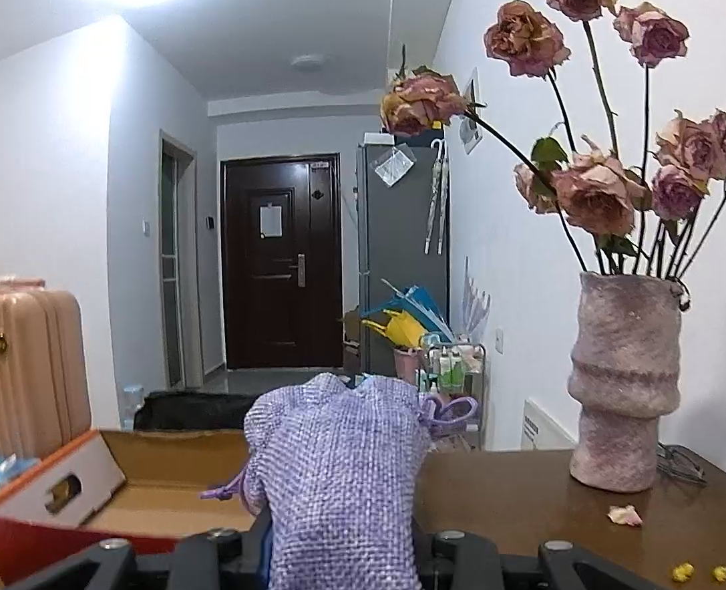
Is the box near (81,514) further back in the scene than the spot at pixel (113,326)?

No

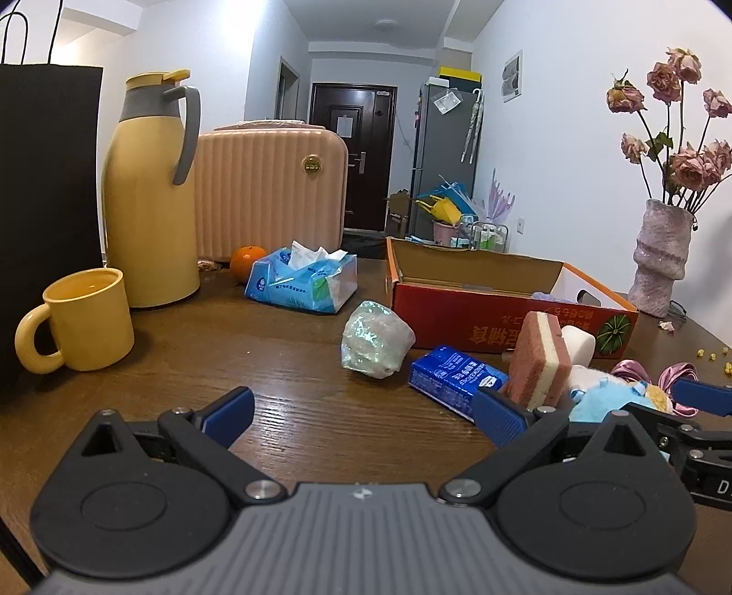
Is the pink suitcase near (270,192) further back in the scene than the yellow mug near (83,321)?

Yes

